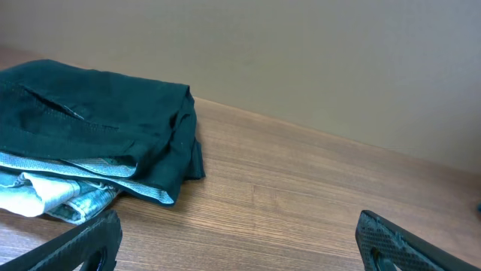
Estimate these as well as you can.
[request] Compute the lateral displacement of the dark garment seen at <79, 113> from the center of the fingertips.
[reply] left by 204 millimeters
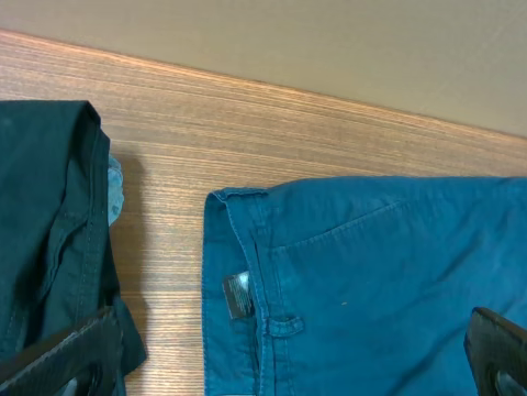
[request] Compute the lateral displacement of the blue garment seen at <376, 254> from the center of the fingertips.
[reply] right by 77 millimeters
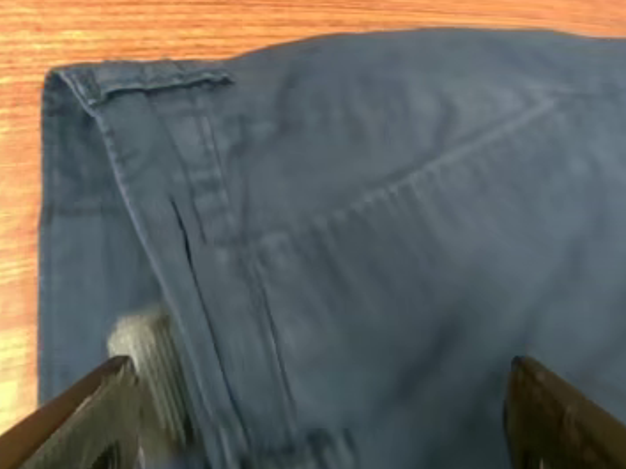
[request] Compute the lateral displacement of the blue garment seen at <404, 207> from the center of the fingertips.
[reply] right by 28 millimeters
